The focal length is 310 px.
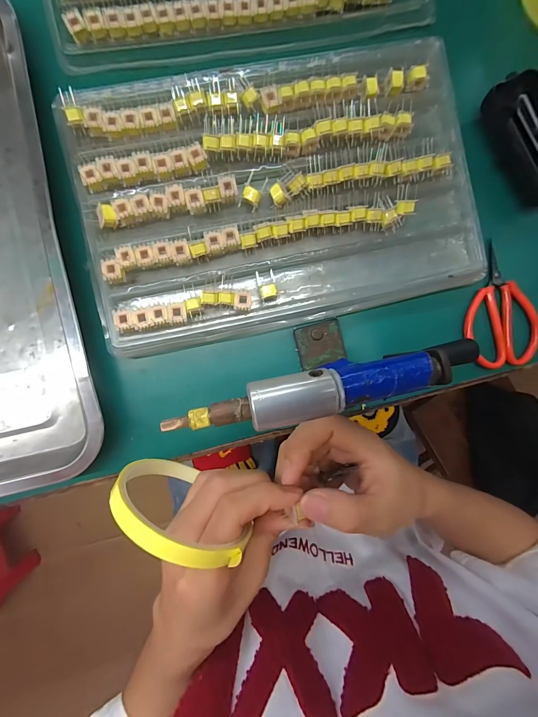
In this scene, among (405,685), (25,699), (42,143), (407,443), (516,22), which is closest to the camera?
(405,685)

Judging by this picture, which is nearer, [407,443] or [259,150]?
[259,150]

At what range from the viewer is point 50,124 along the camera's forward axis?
23.8cm

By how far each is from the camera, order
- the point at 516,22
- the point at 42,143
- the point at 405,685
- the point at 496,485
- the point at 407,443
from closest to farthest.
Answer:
1. the point at 405,685
2. the point at 42,143
3. the point at 516,22
4. the point at 407,443
5. the point at 496,485

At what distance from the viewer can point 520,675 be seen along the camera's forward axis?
0.193 metres

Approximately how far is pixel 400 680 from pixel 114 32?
526 mm

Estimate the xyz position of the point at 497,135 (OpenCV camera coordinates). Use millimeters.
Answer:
(212, -208, 287)

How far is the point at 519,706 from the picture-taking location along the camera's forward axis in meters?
0.178

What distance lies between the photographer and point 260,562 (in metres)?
0.202

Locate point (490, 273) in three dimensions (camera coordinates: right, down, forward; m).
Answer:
(0.207, -0.079, 0.289)

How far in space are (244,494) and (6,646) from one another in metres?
2.210

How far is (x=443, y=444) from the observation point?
587 millimetres

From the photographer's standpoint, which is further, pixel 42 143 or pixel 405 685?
pixel 42 143

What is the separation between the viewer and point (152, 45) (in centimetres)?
25.6

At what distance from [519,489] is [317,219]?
635 mm

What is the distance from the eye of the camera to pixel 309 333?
0.271 meters

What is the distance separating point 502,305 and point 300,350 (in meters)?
0.195

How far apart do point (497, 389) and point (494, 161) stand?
0.432 m

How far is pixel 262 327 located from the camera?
0.864ft

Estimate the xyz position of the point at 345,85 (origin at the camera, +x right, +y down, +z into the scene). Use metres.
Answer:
(0.062, -0.223, 0.252)

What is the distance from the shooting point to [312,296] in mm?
267

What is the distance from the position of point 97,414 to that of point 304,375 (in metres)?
0.172

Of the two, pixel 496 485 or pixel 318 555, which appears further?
pixel 496 485
